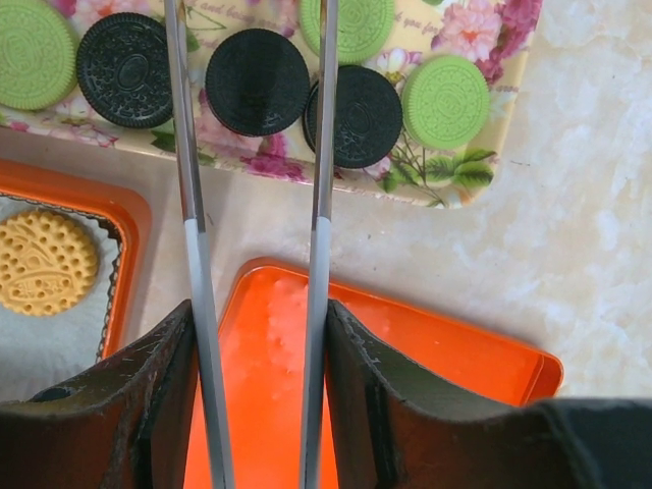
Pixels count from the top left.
Query: To hide the part of the floral board at (x=511, y=31), which half of the photo should you cover, the left or right?
Result: right
Query: Pushed sideways the long way to the frame's border, which border does the floral board at (x=511, y=31) hit, left or right?
Result: left
